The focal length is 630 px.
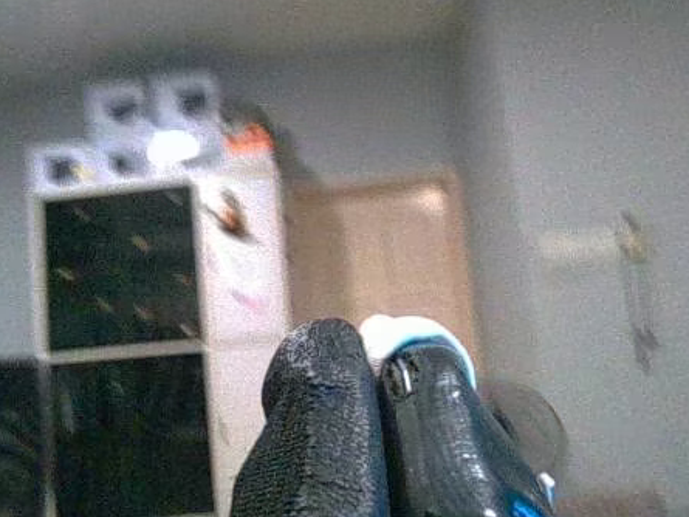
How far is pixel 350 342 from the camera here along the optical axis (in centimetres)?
8.5

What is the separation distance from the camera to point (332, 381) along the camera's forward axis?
2.96 inches

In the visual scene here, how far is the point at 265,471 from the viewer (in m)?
0.064

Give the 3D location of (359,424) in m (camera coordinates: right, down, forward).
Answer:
(0.002, 0.019, 0.069)

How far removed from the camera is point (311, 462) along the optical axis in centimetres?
6.3

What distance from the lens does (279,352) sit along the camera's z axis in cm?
8.8

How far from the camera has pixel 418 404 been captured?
0.240 ft

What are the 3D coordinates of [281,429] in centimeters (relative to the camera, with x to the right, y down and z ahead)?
(-0.7, 1.9, 6.9)

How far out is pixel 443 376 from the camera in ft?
0.253

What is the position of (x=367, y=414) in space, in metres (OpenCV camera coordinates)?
(0.003, 0.018, 0.071)

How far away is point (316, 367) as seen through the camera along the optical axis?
0.078 m

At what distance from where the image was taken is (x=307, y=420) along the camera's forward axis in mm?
68
